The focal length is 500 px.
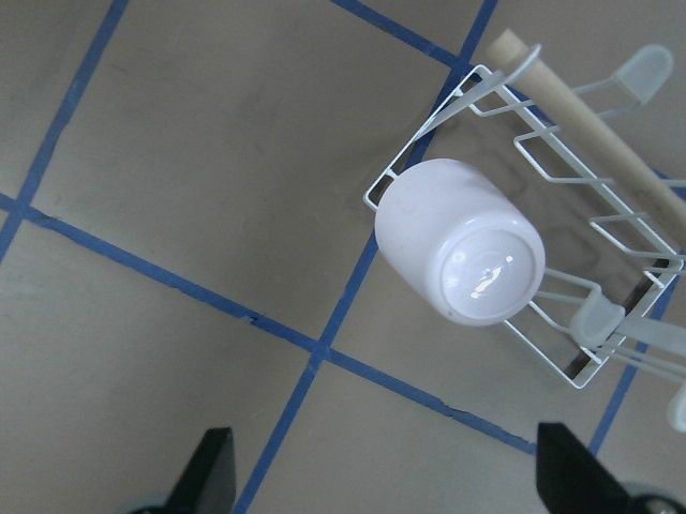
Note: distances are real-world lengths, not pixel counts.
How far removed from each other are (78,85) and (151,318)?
0.172 metres

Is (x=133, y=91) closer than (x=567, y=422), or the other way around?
(x=133, y=91)

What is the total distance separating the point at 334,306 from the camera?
37.2cm

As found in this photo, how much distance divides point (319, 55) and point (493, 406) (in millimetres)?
298

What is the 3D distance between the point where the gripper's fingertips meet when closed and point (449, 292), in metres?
0.083

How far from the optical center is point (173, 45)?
0.350m

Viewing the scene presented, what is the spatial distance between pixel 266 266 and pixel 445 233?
0.179 metres

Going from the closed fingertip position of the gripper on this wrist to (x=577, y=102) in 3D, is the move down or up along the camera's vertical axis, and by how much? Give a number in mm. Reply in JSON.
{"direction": "up", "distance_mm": 123}

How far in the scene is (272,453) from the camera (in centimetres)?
37.3

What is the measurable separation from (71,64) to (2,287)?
6.46 inches

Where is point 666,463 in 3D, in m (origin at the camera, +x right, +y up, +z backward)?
(0.261, -0.173, -0.406)

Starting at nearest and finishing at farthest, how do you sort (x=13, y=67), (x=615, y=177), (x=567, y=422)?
(x=615, y=177), (x=13, y=67), (x=567, y=422)

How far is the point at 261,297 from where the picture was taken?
1.201 ft

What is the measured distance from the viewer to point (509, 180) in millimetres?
379

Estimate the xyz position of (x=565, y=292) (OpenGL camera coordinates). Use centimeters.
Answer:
(17.0, -3.1, -39.0)

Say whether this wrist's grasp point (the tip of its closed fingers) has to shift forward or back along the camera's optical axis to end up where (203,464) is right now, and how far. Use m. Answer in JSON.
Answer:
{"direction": "back", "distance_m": 0.037}

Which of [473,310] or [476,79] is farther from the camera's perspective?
[476,79]

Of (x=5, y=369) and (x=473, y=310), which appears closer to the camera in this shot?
(x=473, y=310)

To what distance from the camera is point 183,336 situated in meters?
0.362

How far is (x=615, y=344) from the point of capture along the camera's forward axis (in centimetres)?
38.8

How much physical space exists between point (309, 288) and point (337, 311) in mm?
27

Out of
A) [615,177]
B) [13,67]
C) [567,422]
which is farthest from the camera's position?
[567,422]

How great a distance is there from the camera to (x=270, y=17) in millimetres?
355

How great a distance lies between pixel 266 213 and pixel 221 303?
0.242 ft

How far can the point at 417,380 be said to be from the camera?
381 mm

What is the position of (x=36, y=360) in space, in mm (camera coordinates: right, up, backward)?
(-223, -76, -353)

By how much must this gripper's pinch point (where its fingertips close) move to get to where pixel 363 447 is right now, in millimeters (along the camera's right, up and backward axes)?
(0, -88, -220)
